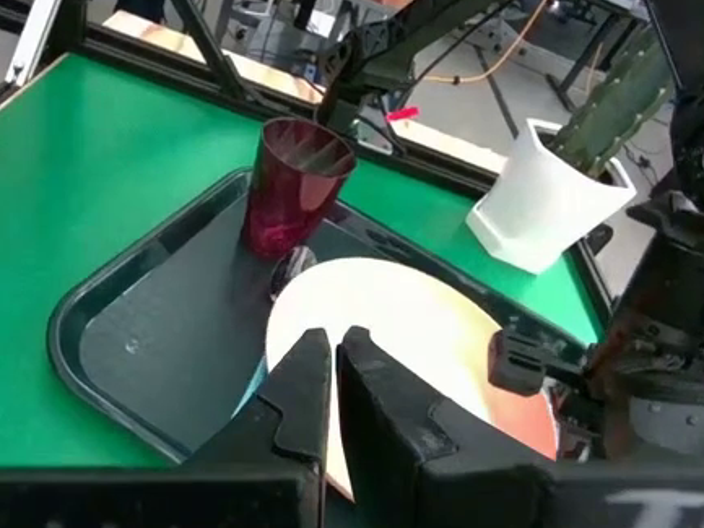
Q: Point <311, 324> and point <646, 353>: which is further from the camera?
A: It would be point <311, 324>.
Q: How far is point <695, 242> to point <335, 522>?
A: roughly 26.8 cm
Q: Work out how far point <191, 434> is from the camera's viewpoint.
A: Maybe 34.6 cm.
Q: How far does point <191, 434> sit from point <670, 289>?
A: It's about 30.6 cm.
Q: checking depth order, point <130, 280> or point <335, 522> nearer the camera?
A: Point <335, 522> is nearer the lens.
